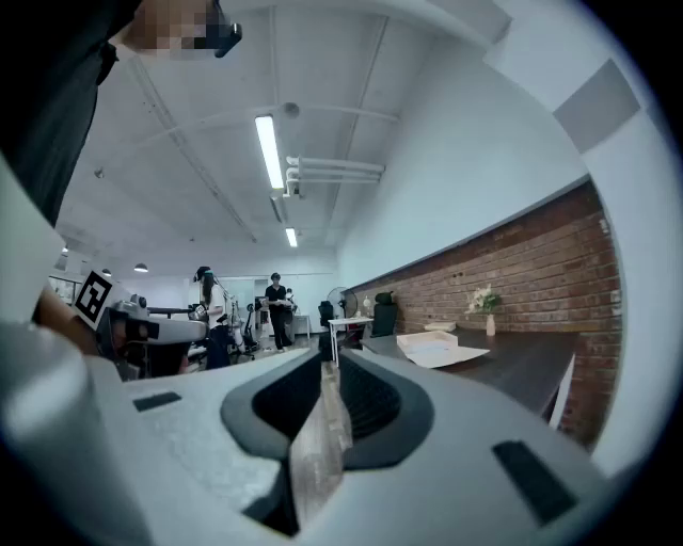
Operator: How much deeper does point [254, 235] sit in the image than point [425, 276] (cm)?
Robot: 325
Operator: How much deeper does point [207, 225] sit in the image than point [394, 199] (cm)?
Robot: 203
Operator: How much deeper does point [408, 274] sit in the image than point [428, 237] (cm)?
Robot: 56
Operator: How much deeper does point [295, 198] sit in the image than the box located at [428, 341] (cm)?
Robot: 165
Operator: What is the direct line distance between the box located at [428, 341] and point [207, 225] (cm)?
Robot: 556
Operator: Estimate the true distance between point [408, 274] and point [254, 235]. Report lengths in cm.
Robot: 477
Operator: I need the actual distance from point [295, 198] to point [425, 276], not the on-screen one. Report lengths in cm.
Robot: 235
